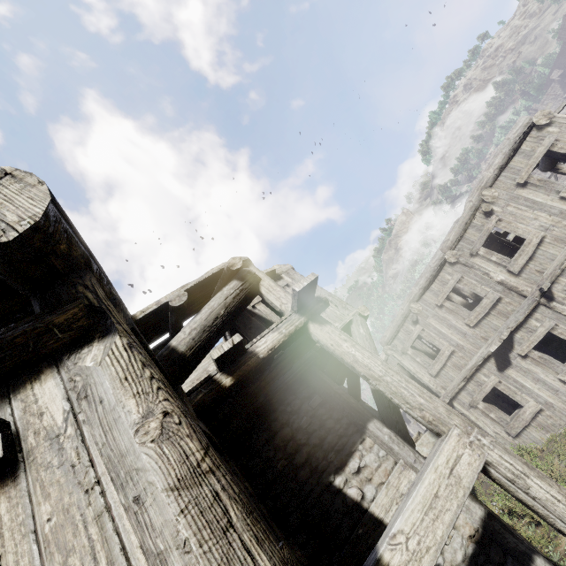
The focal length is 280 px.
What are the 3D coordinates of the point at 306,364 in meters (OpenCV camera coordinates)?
(0.52, 1.80, 6.23)

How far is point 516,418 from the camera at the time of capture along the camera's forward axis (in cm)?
905

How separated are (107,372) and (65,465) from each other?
0.41 m

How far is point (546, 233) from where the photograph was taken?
8.24m

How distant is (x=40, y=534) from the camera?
3.59 feet

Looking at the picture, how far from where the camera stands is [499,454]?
10.7 feet

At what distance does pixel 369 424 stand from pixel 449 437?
7.82 feet

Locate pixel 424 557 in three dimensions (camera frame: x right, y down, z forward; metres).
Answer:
(1.35, 2.63, 2.71)

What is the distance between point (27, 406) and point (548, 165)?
675 inches

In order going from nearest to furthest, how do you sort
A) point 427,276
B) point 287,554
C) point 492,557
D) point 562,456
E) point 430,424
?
point 287,554
point 430,424
point 492,557
point 562,456
point 427,276

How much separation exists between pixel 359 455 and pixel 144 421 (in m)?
5.20

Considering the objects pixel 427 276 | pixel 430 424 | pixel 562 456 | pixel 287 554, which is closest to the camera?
pixel 287 554

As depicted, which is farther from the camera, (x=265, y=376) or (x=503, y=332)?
(x=503, y=332)

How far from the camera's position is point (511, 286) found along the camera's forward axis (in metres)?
8.87

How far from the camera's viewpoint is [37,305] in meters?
1.92

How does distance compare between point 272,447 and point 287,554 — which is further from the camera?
point 272,447

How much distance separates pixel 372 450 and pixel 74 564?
214 inches

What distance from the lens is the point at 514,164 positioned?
28.1 ft

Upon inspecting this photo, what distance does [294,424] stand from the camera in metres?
5.70

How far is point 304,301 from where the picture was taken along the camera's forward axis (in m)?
4.70

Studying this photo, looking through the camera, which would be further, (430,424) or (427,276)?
(427,276)

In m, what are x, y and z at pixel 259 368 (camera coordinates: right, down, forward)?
(-0.42, 1.52, 5.05)

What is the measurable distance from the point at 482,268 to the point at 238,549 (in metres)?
10.8
